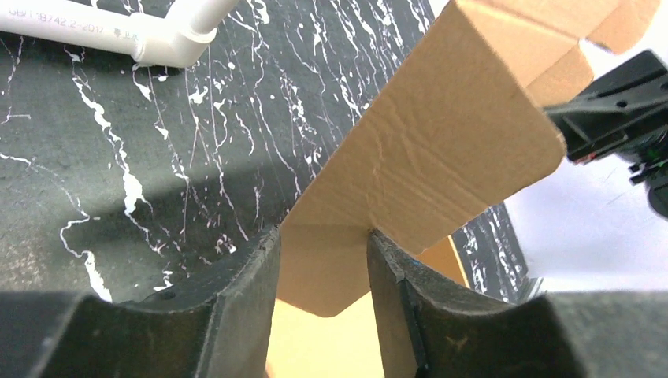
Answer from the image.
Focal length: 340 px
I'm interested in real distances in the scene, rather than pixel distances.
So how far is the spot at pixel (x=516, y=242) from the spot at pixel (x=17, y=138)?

approx 82.4 cm

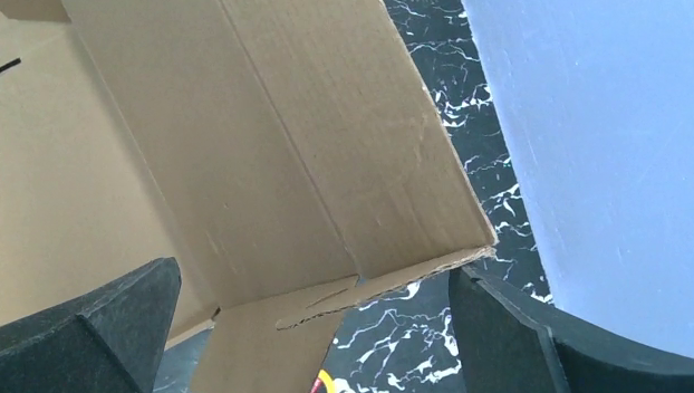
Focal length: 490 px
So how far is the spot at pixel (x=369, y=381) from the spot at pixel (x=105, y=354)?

approx 42.0 cm

